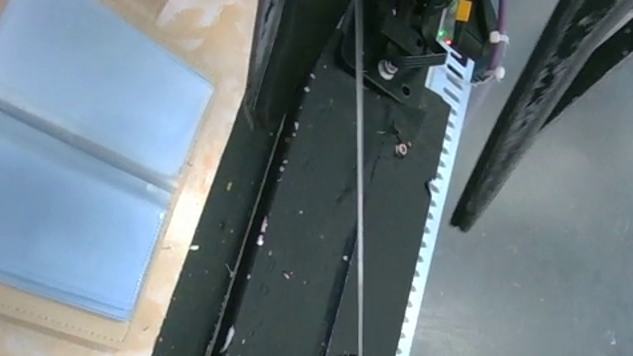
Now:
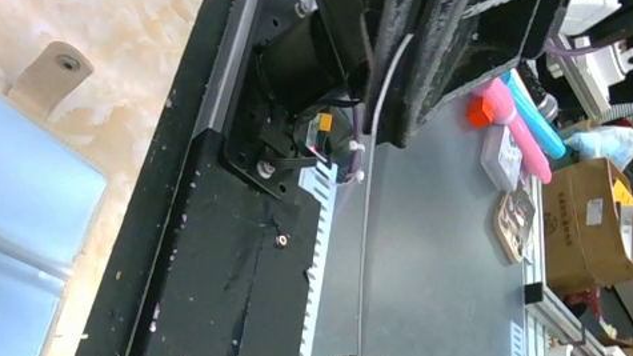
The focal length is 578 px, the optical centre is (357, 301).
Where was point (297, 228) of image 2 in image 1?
[421, 135]
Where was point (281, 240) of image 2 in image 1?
[402, 149]
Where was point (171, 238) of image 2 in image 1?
[282, 147]
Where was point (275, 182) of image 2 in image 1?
[397, 83]
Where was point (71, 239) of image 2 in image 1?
[177, 150]
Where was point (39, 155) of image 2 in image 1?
[143, 63]
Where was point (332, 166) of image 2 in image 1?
[467, 62]
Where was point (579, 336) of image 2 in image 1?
out of view
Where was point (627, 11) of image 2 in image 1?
out of view
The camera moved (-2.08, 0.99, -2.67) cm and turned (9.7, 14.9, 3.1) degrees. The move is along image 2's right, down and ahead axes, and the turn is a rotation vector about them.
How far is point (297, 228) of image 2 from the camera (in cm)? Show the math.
Same point in image 1: (421, 135)
Lens distortion: small
With the camera's turn undone = (421, 135) rotated by (-9.7, -14.9, -3.1) degrees = (264, 238)
Disparity in x = 264 − 297 = -33 px
Pixels from centre = 264 − 357 = -93 px
Depth = (focal length × move right − pixels from centre × move ahead) / disparity = (578 × (-2.08) − (-93) × (-2.67)) / (-33) = (-1202.24 − 248.31) / (-33) = -1450.55 / (-33) = 44.0 cm
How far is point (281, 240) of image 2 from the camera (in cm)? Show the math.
Same point in image 1: (402, 149)
Lens distortion: small
With the camera's turn undone = (402, 149) rotated by (-9.7, -14.9, -3.1) degrees = (245, 251)
Disparity in x = 245 − 281 = -36 px
Pixels from centre = 245 − 357 = -112 px
Depth = (focal length × move right − pixels from centre × move ahead) / disparity = (578 × (-2.08) − (-112) × (-2.67)) / (-36) = (-1202.24 − 299.04) / (-36) = -1501.28 / (-36) = 41.7 cm
